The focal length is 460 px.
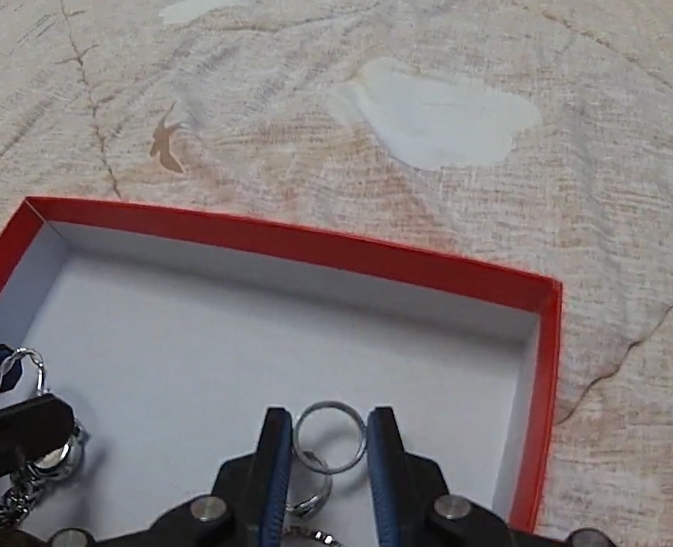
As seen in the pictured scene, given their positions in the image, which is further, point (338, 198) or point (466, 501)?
point (338, 198)

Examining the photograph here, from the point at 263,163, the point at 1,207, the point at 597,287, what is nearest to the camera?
the point at 597,287

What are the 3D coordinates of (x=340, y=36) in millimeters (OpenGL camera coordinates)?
(3, 154, -270)

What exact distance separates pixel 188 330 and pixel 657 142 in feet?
0.741

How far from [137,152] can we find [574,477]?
23.7cm

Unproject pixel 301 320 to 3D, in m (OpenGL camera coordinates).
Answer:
(-0.012, -0.016, -0.152)

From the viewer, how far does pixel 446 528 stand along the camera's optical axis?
7.1 cm

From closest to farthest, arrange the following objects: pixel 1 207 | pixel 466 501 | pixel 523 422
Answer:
pixel 466 501
pixel 523 422
pixel 1 207

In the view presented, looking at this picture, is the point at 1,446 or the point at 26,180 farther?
the point at 26,180

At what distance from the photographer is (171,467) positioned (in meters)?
0.131

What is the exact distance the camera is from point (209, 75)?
257mm

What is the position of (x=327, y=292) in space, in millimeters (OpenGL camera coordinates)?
(-3, -6, -146)

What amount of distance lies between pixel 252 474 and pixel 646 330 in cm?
13.4

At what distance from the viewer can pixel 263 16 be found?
0.308 metres

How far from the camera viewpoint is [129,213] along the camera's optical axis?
150 millimetres

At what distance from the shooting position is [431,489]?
8.4 cm

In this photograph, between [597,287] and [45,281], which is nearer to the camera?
[597,287]

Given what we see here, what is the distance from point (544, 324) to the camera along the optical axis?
115 mm

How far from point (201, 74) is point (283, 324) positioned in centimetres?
19.0

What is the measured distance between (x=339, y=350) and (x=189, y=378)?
52mm

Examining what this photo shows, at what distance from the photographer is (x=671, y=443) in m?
0.106

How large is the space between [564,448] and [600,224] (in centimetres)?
8.7

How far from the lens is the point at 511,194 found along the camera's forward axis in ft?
0.550
